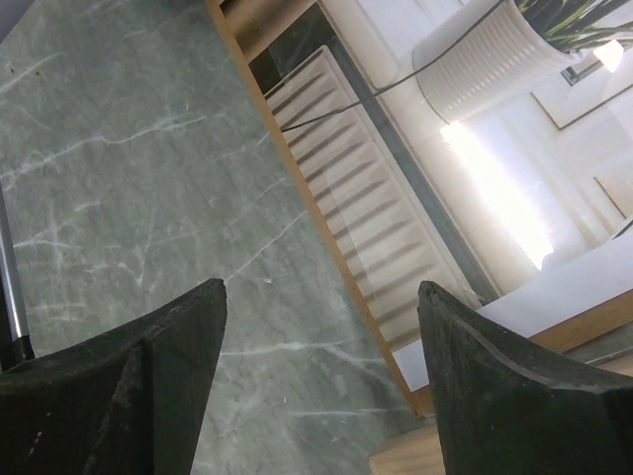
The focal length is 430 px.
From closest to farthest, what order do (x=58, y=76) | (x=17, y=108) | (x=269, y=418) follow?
(x=269, y=418) → (x=58, y=76) → (x=17, y=108)

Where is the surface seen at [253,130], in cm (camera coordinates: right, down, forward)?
(-3.2, -5.5, 22.2)

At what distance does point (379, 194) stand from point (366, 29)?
0.243 feet

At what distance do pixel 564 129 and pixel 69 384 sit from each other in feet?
0.52

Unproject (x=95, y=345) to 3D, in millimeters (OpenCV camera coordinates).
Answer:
(-44, 22, 88)

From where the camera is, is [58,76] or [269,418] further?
[58,76]

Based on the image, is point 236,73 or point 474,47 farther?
point 236,73

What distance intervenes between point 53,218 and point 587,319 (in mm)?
324

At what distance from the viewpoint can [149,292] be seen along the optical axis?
0.25m

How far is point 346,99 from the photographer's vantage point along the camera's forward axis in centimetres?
19.0

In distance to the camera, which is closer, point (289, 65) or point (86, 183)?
point (289, 65)

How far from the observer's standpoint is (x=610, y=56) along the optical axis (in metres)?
0.14

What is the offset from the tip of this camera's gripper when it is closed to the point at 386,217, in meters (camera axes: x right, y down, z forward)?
(0.028, -0.026, 0.029)

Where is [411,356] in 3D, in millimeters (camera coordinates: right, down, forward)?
(38, 48, 170)

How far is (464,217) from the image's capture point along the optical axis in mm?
160

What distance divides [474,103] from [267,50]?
0.11 metres

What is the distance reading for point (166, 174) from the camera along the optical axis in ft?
0.83

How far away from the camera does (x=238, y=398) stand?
213mm

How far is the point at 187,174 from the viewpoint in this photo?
24.3 cm

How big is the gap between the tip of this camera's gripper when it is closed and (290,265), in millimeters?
56

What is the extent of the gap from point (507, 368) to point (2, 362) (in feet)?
1.14

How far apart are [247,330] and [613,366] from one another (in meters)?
0.15

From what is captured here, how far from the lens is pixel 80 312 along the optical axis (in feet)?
0.93

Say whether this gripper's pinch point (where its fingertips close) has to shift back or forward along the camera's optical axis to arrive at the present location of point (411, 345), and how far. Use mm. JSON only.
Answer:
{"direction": "forward", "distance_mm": 21}

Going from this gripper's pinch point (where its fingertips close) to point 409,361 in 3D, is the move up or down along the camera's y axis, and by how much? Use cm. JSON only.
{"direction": "down", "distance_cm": 3.2}

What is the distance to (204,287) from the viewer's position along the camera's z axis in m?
0.13

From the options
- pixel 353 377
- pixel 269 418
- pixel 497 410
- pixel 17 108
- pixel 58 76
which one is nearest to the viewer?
pixel 497 410
